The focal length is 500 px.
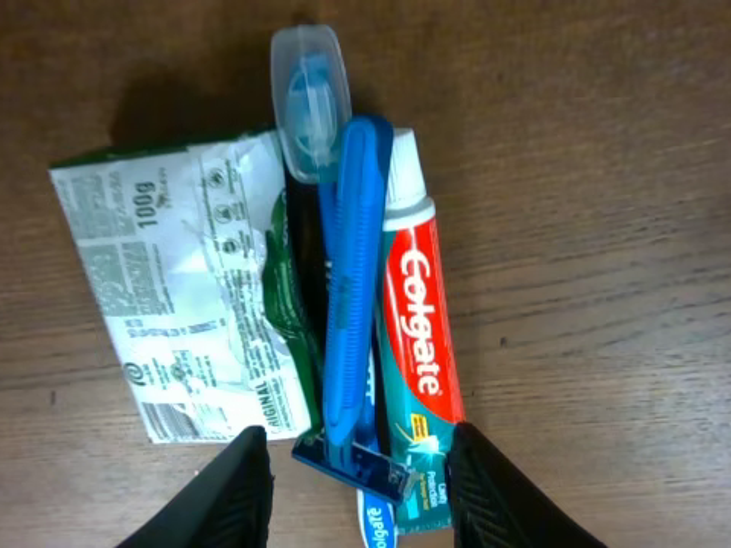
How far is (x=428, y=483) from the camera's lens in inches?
6.48

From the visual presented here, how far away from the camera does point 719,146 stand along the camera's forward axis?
0.14 metres

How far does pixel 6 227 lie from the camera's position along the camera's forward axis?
157 millimetres

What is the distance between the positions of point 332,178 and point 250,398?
0.06m

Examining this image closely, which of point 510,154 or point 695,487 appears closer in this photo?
point 510,154

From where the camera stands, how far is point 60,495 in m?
0.20

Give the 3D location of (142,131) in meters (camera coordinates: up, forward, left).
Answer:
(0.042, 0.144, 0.065)

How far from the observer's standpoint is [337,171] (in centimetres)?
12.2

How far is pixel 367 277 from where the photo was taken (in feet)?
0.41

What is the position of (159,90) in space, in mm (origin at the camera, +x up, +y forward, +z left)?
(52, 140, 59)

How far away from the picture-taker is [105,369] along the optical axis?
17.3cm

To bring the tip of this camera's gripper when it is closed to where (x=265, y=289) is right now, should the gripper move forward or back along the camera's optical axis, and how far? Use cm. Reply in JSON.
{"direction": "forward", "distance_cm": 3.4}

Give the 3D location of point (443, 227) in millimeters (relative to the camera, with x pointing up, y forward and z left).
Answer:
(14, 149, -24)

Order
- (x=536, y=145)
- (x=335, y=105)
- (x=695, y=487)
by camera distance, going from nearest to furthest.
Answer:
(x=335, y=105), (x=536, y=145), (x=695, y=487)

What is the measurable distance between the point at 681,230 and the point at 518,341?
2.29 inches

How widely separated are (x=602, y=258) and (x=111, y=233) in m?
0.14

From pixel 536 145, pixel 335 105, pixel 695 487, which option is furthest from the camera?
pixel 695 487

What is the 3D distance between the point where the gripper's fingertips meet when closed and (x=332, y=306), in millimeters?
45

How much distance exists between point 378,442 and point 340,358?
3.8 cm

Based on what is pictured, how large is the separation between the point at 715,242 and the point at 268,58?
5.53 inches

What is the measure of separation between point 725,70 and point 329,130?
10.7 cm

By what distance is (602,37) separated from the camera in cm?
12.9

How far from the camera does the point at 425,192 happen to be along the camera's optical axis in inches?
5.72

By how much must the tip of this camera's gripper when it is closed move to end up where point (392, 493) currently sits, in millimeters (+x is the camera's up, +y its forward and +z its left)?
(-33, 55, -9)

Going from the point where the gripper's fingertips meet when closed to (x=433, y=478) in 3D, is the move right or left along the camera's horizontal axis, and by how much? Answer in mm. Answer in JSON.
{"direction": "right", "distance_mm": 24}
